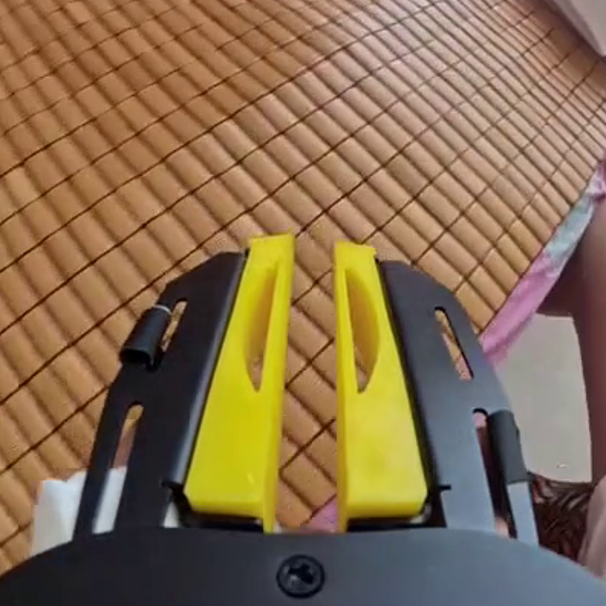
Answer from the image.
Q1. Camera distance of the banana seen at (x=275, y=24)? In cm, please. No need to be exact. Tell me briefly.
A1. I don't see a banana.

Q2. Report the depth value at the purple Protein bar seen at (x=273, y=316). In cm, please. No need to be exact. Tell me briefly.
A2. I can't spot any purple Protein bar.

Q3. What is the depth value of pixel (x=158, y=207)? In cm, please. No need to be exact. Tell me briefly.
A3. From the lens, pixel (x=158, y=207) is about 31 cm away.

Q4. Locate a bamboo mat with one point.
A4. (x=84, y=100)

